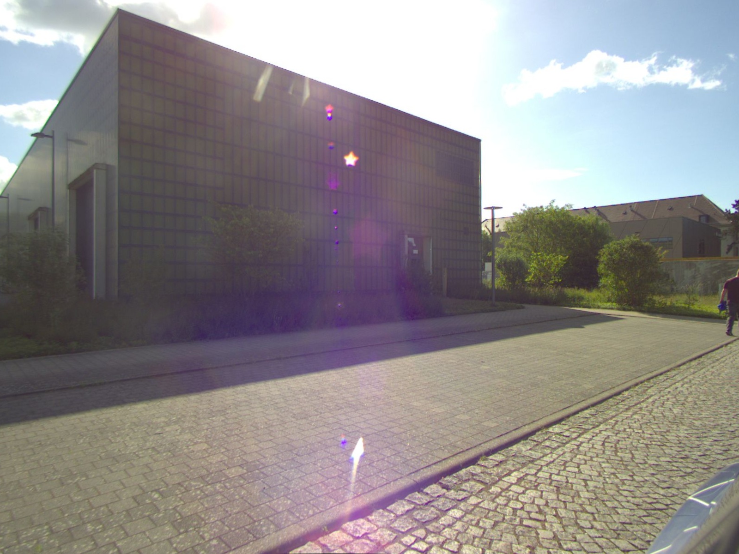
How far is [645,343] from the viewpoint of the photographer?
10653mm

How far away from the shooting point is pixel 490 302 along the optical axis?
20.1 metres

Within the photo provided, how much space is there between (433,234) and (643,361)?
64.1 ft

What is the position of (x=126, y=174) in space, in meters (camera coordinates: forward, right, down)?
(15.39, -8.48, -3.44)

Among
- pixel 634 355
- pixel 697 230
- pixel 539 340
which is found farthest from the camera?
pixel 697 230

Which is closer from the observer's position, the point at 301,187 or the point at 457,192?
the point at 301,187

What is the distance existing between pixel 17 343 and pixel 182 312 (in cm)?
335

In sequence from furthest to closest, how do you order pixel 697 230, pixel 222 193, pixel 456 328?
pixel 697 230 > pixel 222 193 > pixel 456 328

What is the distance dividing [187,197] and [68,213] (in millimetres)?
6903

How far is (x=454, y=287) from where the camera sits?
2638 cm

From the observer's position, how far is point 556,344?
10.2 meters

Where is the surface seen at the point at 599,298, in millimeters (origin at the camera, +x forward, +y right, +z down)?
(23376, 11187, 1008)

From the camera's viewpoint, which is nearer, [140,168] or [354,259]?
[140,168]

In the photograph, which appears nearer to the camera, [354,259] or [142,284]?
[142,284]

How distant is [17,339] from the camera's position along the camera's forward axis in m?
8.78

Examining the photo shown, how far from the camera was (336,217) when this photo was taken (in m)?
22.3

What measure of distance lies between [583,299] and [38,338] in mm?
21465

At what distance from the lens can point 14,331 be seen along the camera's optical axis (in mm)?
9282

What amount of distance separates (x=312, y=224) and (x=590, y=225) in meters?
26.6

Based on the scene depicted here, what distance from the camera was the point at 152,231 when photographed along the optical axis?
16.0m

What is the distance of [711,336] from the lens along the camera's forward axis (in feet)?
40.4

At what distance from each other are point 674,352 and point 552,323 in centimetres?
478

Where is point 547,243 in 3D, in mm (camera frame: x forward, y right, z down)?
(36546, 13652, -2460)
